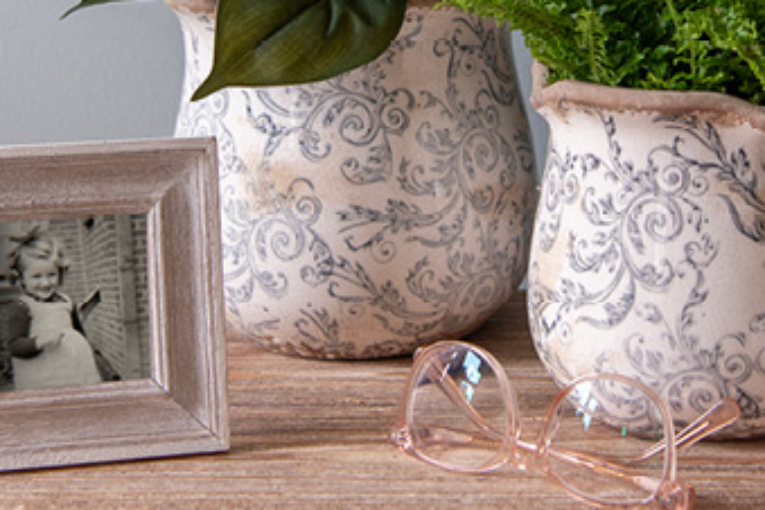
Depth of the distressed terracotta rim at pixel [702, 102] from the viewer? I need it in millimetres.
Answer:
~776 mm
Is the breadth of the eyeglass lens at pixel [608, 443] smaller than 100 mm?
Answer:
Yep
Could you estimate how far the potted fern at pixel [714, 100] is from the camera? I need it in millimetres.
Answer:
~774 mm
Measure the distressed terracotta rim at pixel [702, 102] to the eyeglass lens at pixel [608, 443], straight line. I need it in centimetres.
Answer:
~16.2 cm
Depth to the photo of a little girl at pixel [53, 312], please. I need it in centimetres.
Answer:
~82.0 cm
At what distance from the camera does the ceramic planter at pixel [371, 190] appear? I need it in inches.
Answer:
~35.0 in
